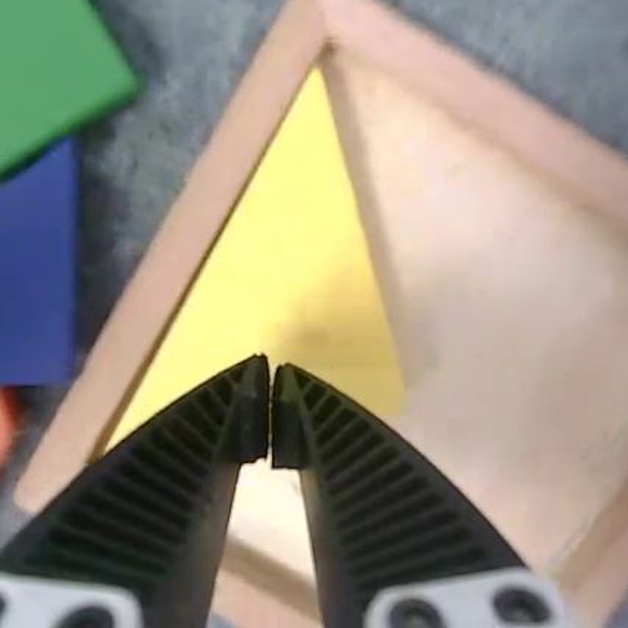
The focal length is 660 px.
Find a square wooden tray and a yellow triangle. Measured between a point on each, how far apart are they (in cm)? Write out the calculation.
Square wooden tray: at (586, 334), depth ≈ 13.8 cm
Yellow triangle: at (284, 288), depth ≈ 12.9 cm
Difference across the image ≈ 6.3 cm
Depth difference = 13.8 - 12.9 = 0.9 cm
Straight-line distance = sqrt(difference across the image^2 + depth difference^2) = sqrt(6.3^2 + 0.9^2) = 6.4 cm
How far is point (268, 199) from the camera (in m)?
0.126
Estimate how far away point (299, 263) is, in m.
0.128
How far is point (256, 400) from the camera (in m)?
0.111
